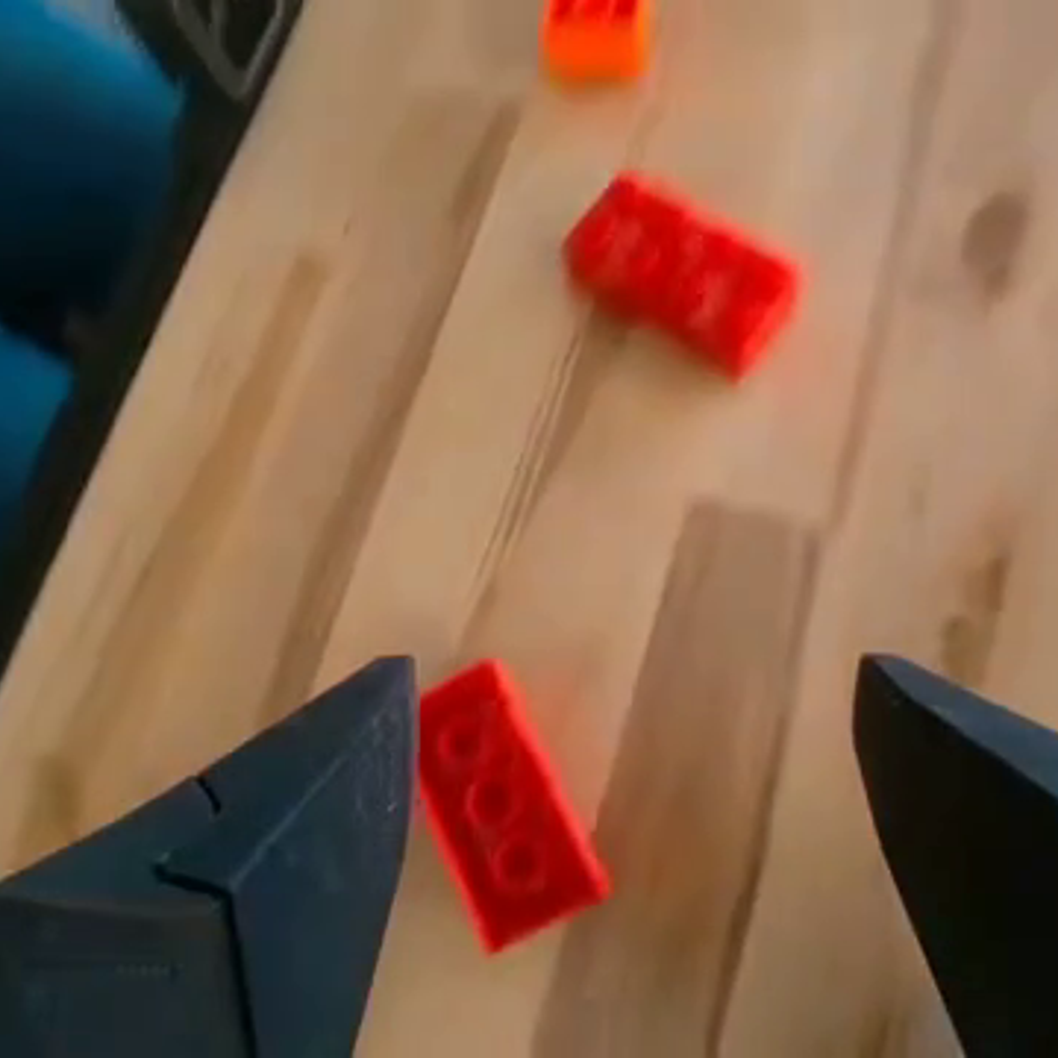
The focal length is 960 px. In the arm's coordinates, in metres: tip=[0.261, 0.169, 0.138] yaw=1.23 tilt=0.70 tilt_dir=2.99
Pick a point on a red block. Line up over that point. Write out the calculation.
Red block: pixel (515, 847)
Spot straight below the gripper: (682, 784)
Gap right in the picture ~ -0.040 m
Gap up in the picture ~ -0.015 m
Picture right, in the arm's axes = (cos(yaw), sin(yaw)) = (cos(1.23), sin(1.23)) = (0.334, 0.942)
Picture up, in the arm's axes = (-sin(yaw), cos(yaw)) = (-0.942, 0.334)
Move = gap right * picture right + gap up * picture up = -0.040 * (0.334, 0.942) + (-0.015) * (-0.942, 0.334) = (0.001, -0.043) m
New position = tip + move = (0.261, 0.169) + (0.001, -0.043) = (0.262, 0.126) m
Length of the move = sqrt(0.001**2 + (-0.043)**2) = 0.043 m
Lined up before the move (within 0.02 m)? 0.043 >= 0.02, so no
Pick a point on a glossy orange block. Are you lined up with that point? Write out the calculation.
Glossy orange block: pixel (586, 63)
Spot straight below the gripper: (682, 784)
Gap right in the picture ~ -0.021 m
Gap up in the picture ~ 0.225 m
Picture right, in the arm's axes = (cos(yaw), sin(yaw)) = (cos(1.23), sin(1.23)) = (0.334, 0.942)
Picture up, in the arm's axes = (-sin(yaw), cos(yaw)) = (-0.942, 0.334)
Move = gap right * picture right + gap up * picture up = -0.021 * (0.334, 0.942) + 0.225 * (-0.942, 0.334) = (-0.219, 0.055) m
New position = tip + move = (0.261, 0.169) + (-0.219, 0.055) = (0.042, 0.224) m
Length of the move = sqrt((-0.219)**2 + 0.055**2) = 0.226 m
Lined up (within 0.02 m)? 0.226 >= 0.02, so no
